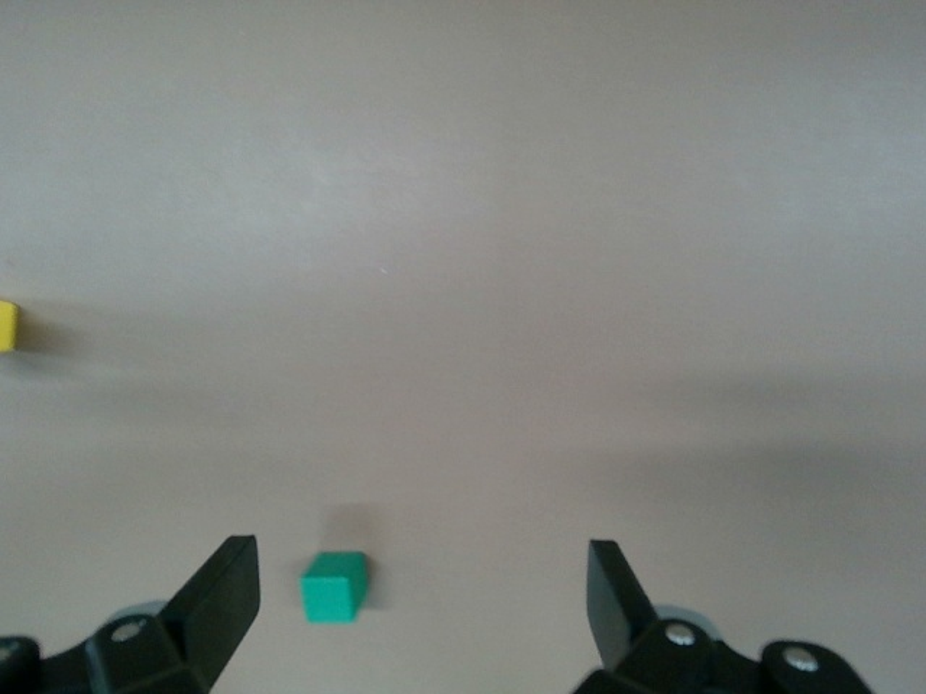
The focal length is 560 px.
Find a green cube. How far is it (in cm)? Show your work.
Position in the image: (336, 577)
Edge pixels: (334, 553), (334, 622)
Size in pixels = 622 - 553 = 69 px
True size ≈ 6.6 cm
Depth = focal length × true size / size in pixels = 560 × 6.6 / 69 = 53.6 cm
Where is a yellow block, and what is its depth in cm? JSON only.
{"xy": [7, 310], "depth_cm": 56.4}
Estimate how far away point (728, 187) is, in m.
0.484
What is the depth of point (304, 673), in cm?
61.3
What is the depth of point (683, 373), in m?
0.515
